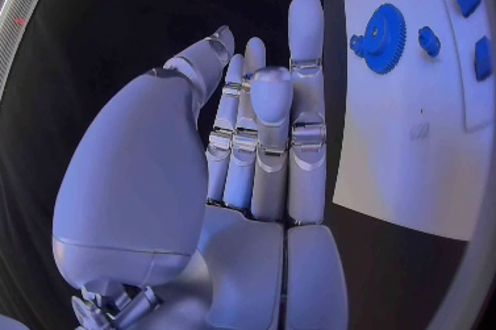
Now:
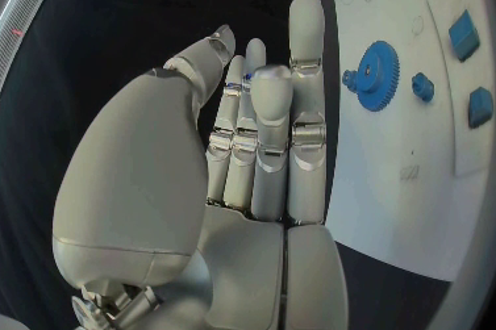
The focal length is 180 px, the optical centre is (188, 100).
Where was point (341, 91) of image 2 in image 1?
[348, 56]
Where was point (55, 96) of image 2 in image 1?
[61, 80]
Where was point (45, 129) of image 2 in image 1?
[51, 114]
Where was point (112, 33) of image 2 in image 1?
[115, 13]
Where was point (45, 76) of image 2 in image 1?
[49, 62]
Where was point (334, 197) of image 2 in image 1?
[344, 164]
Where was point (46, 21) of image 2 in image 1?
[48, 8]
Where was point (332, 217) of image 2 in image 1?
[342, 184]
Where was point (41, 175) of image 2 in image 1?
[49, 160]
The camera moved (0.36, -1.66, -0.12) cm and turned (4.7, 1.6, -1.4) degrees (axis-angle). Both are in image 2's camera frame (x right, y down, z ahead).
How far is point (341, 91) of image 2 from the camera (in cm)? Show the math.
Same point in image 1: (348, 56)
Lens distortion: too large to triangulate
Depth ≈ 20.8 cm
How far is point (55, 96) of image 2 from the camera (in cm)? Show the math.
Same point in image 1: (61, 80)
Lens distortion: too large to triangulate
Depth ≈ 71.9 cm
